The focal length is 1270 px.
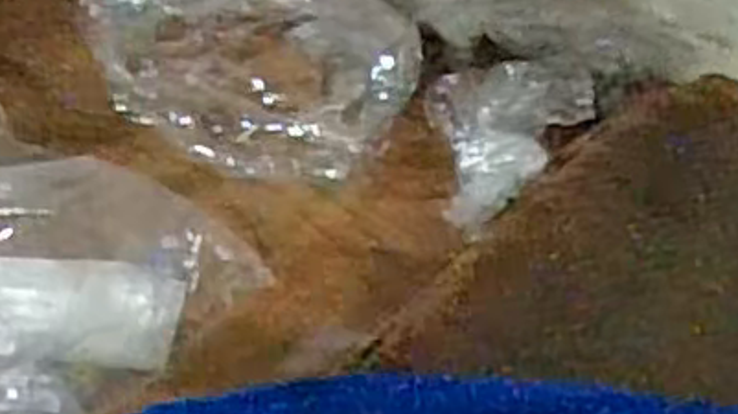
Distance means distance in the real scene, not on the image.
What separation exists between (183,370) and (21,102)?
233 millimetres

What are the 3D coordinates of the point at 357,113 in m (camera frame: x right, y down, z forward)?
(-0.007, -0.055, 0.744)

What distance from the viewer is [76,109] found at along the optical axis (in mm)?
824

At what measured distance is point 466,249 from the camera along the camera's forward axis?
701 mm

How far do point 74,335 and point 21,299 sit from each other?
0.036 meters

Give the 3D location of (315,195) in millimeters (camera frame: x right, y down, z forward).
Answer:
(-31, -6, 735)

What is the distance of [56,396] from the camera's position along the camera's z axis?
64.8 cm

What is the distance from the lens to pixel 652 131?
71.9 centimetres

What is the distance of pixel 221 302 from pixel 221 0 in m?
0.173

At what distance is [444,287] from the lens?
0.698 metres

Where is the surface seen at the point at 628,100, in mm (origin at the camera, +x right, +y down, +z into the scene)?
(148, -61, 735)

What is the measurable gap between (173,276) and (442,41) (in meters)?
0.234

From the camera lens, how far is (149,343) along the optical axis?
67.6 centimetres

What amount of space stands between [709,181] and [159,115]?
0.316 m

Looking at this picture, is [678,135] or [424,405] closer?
[424,405]

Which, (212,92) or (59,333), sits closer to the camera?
(59,333)

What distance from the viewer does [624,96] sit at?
738 millimetres

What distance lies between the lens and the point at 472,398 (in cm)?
64.5

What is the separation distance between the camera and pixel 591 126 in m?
0.726

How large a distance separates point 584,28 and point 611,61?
0.027 metres
